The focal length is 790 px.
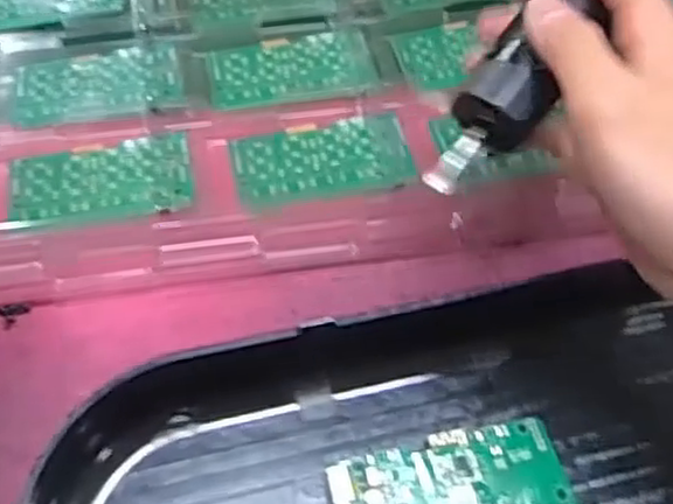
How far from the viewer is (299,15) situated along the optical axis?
47.4cm

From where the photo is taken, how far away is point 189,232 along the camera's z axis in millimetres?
389

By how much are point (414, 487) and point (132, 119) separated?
233 millimetres

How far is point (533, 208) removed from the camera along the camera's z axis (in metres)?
0.41

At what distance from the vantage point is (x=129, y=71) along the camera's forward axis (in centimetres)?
44.0

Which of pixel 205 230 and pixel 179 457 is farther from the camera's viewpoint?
pixel 205 230

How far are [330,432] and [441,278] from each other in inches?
3.82

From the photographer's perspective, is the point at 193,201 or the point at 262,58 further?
the point at 262,58

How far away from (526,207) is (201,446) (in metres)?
0.20

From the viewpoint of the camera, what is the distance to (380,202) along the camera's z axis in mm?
408

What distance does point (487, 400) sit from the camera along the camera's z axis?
0.37m

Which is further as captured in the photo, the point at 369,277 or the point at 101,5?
the point at 101,5

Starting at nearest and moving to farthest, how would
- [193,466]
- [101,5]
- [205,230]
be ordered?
[193,466] → [205,230] → [101,5]

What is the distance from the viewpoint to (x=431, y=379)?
1.222ft

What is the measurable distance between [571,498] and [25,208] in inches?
11.07

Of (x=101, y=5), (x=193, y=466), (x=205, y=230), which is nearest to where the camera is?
(x=193, y=466)

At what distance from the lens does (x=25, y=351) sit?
0.36 m

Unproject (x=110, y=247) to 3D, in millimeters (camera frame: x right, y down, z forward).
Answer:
(-111, -2, 382)

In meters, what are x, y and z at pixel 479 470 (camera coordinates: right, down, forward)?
(0.057, 0.087, 0.346)

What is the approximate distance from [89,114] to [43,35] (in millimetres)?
68

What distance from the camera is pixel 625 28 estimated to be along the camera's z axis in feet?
0.96

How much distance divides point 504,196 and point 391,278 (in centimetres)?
7.2

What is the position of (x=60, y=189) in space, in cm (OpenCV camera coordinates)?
(-14.2, -3.2, 39.6)
